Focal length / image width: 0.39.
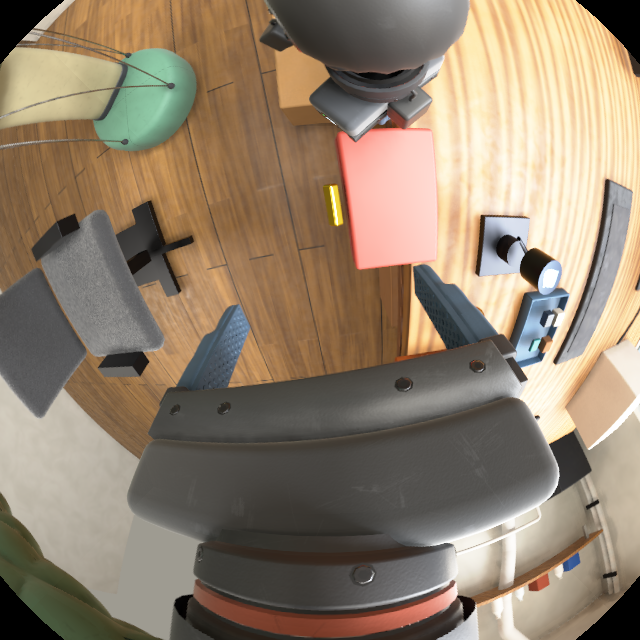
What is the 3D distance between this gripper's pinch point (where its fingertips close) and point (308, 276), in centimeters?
113.1

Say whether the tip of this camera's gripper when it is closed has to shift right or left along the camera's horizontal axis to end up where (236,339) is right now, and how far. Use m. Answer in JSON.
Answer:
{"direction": "left", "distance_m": 0.054}

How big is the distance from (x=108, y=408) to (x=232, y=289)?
2.850m

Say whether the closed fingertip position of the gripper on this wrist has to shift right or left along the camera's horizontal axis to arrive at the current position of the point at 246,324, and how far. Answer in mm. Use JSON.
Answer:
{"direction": "left", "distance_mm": 52}

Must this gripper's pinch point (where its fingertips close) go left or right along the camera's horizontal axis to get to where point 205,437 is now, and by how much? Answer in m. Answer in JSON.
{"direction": "left", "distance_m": 0.035}

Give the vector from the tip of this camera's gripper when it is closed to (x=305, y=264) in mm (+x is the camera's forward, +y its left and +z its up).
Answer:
(1071, 77, 266)

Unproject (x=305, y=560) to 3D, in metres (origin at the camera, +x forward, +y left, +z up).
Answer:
(0.024, 0.002, -0.036)

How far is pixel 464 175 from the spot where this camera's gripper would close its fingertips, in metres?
0.364

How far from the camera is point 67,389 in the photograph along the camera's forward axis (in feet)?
7.168

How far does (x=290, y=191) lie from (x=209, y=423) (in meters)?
1.133

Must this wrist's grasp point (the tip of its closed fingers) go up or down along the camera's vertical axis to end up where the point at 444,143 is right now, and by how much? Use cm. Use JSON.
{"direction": "up", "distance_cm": 26.5}

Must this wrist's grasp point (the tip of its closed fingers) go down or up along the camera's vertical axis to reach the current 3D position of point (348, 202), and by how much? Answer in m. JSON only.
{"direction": "up", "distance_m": 0.142}

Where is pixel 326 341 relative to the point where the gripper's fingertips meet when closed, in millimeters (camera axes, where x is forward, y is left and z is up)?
(1361, -36, -146)

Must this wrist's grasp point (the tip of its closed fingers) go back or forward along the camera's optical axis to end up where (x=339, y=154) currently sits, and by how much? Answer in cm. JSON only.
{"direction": "forward", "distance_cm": 12.2}

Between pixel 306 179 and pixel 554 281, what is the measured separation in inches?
39.75

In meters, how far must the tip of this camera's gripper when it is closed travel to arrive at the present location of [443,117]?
0.372

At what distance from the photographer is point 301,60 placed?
43.7cm

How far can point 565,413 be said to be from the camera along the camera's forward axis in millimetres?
861

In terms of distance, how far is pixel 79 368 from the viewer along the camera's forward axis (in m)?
1.838

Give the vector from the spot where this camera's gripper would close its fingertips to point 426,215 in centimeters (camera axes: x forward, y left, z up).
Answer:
(15.1, -14.5, 13.3)
